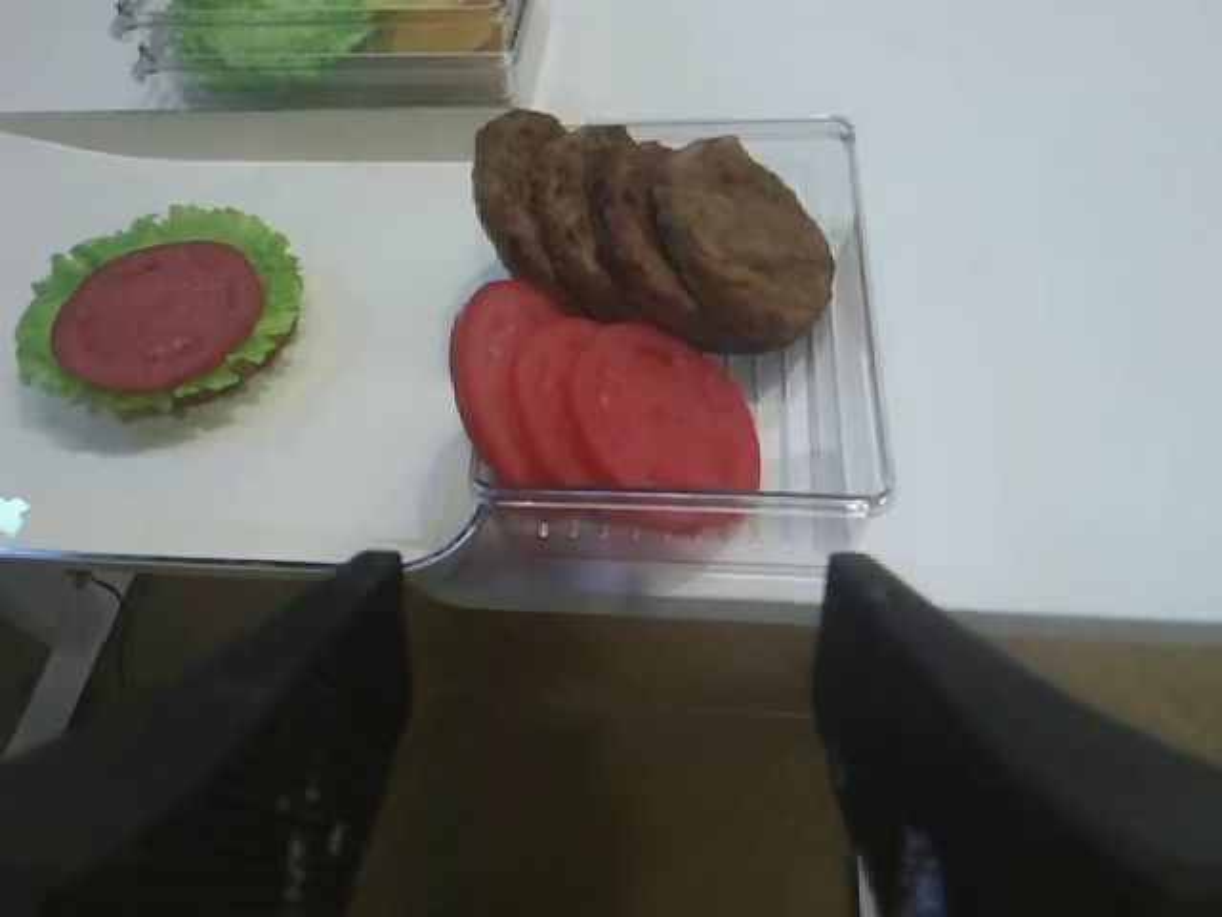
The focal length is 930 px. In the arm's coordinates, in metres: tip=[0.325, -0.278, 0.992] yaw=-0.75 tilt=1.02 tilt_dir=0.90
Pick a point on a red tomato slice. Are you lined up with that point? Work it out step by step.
Red tomato slice: pixel (506, 314)
Spot straight below the gripper: (682, 893)
Gap right in the picture: about -0.050 m
Gap up in the picture: about 0.168 m
Picture right, in the arm's axes = (cos(yaw), sin(yaw)) = (cos(-0.75), sin(-0.75)) = (0.732, -0.682)
Picture up, in the arm's axes = (-sin(yaw), cos(yaw)) = (0.682, 0.732)
Move = gap right * picture right + gap up * picture up = -0.050 * (0.732, -0.682) + 0.168 * (0.682, 0.732) = (0.078, 0.157) m
Goal = tip + move = (0.325, -0.278) + (0.078, 0.157) = (0.403, -0.121) m
Distance to move = sqrt(0.078^2 + 0.157^2) = 0.175 m
Lined up (within 0.02 m)? 0.175 >= 0.02, so no
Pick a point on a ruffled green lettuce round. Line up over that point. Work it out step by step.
Ruffled green lettuce round: pixel (188, 224)
Spot straight below the gripper: (682, 893)
Gap right in the picture: about -0.209 m
Gap up in the picture: about 0.270 m
Picture right, in the arm's axes = (cos(yaw), sin(yaw)) = (cos(-0.75), sin(-0.75)) = (0.732, -0.682)
Picture up, in the arm's axes = (-sin(yaw), cos(yaw)) = (0.682, 0.732)
Move = gap right * picture right + gap up * picture up = -0.209 * (0.732, -0.682) + 0.270 * (0.682, 0.732) = (0.031, 0.340) m
Goal = tip + move = (0.325, -0.278) + (0.031, 0.340) = (0.356, 0.062) m
Distance to move = sqrt(0.031^2 + 0.340^2) = 0.341 m
Lined up before moving (within 0.02 m)? 0.341 >= 0.02, so no
